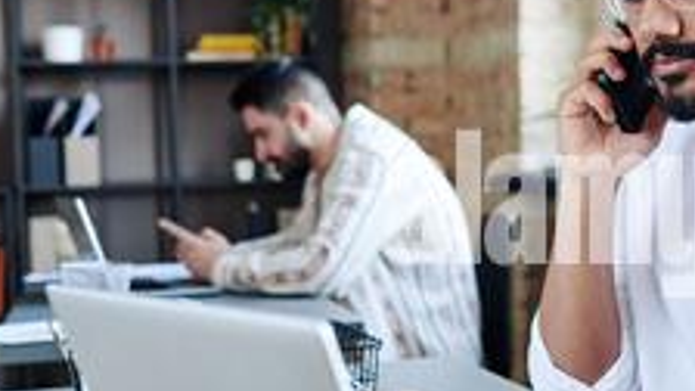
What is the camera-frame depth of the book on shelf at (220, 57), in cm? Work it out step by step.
Opposite edges: (185, 55), (256, 58)
Physical span across the line of sight ≈ 27.6 cm
Span in the image = √((256 - 185)² + (58 - 55)²) = 71 px
Focal length ≈ 1420 px
Distance = focal length × physical span / span in the image = 1420 × 27.6 / 71 = 552.0 cm
